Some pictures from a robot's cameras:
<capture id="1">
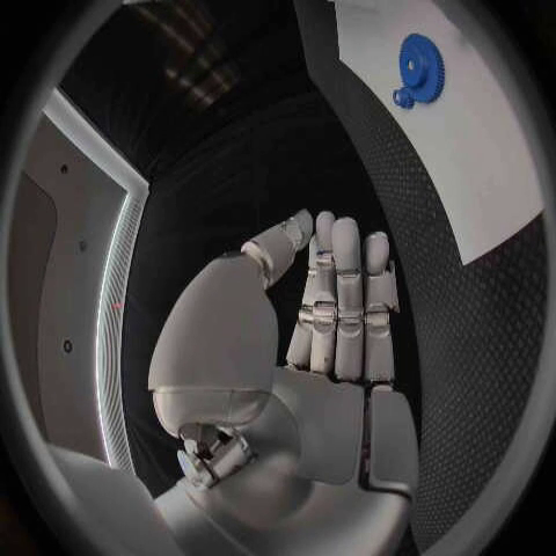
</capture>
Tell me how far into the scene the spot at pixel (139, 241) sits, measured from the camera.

approx. 42.8 inches

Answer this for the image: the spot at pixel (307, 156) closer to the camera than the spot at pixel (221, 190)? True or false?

true

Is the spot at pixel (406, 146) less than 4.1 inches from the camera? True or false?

false

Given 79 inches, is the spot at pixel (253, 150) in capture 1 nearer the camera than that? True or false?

true

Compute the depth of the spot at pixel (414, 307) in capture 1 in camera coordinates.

approx. 8.7 inches

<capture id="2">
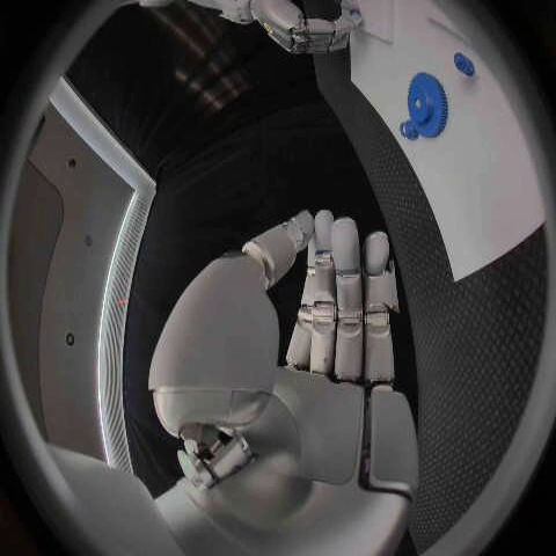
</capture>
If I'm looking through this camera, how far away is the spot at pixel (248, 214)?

approx. 32.5 inches

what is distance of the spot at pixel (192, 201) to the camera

approx. 40.0 inches

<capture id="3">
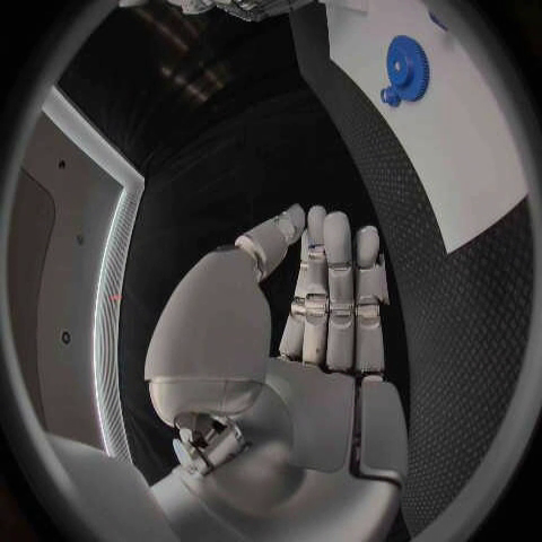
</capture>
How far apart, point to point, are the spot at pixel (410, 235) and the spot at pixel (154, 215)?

approx. 60.0 inches

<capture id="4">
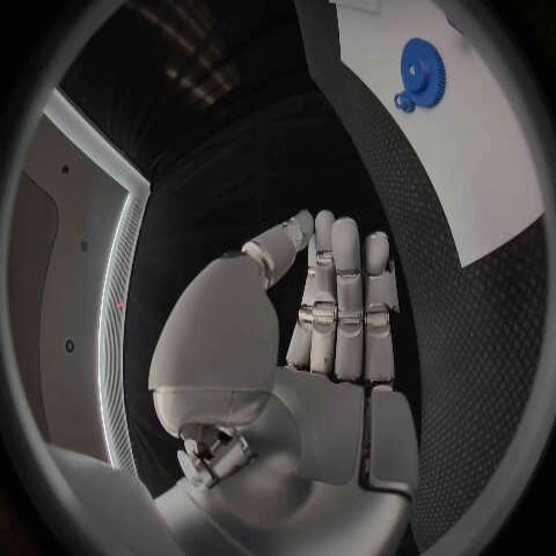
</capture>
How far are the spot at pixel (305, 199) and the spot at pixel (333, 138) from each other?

approx. 15.8 inches

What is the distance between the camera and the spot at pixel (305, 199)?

approx. 27.6 inches

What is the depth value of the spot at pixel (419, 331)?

approx. 8.2 inches

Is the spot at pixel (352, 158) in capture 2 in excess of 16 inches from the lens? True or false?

true

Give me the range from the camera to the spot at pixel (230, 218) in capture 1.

approx. 31.5 inches

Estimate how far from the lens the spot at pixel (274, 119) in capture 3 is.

approx. 34.8 inches

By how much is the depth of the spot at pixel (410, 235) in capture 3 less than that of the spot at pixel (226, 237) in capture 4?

24.1 inches

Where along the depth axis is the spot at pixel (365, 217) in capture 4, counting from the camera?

approx. 21.2 inches

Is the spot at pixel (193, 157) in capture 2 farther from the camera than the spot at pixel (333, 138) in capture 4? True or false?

true

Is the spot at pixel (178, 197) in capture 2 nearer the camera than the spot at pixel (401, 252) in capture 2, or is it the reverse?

the spot at pixel (401, 252) in capture 2

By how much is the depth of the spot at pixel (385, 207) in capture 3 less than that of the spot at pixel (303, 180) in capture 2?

22.2 inches

